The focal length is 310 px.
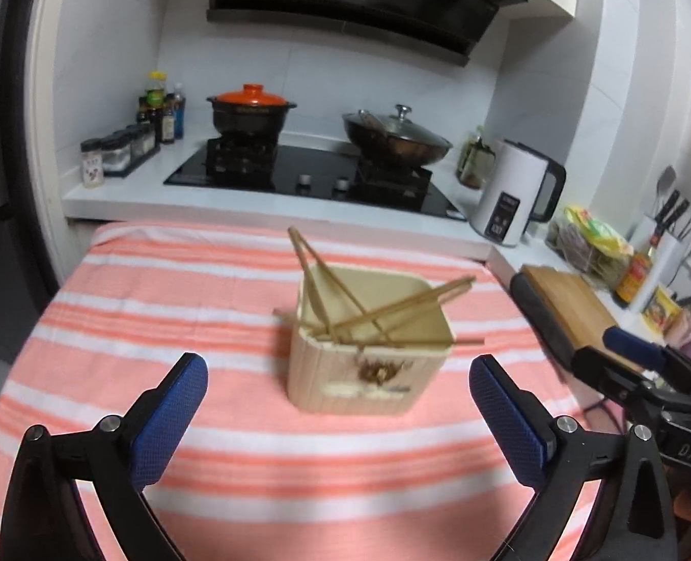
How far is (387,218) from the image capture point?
677 mm

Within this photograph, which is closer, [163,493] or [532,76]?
[163,493]

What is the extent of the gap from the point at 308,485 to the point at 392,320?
233 millimetres

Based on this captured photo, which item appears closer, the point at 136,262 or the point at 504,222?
the point at 136,262

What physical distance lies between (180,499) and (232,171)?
70.7 centimetres

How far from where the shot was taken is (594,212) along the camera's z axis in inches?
29.71

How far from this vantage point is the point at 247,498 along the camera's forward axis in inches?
9.64

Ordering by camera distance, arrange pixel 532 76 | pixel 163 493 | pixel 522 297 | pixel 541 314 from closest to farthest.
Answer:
pixel 163 493 < pixel 541 314 < pixel 522 297 < pixel 532 76

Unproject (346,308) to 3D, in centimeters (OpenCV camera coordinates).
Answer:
(0.1, 3.6, 40.2)

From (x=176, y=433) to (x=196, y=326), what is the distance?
0.352m

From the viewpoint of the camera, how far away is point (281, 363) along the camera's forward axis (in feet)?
1.281

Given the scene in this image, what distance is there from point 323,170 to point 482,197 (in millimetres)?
439

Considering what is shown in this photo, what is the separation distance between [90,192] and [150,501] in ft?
2.137

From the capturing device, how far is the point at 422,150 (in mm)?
735

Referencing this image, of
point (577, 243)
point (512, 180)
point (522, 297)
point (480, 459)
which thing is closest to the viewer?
point (480, 459)

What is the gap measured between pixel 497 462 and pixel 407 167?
727 mm

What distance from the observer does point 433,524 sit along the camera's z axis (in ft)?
0.823

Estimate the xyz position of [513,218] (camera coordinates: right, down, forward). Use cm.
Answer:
(39.9, -14.2, 65.9)

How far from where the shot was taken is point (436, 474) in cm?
30.2

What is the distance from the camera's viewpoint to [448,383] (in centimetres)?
41.6

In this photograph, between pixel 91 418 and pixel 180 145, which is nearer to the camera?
pixel 91 418

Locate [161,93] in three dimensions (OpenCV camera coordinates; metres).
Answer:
(-0.588, -0.595, 0.749)

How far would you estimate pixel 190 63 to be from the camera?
0.806 m
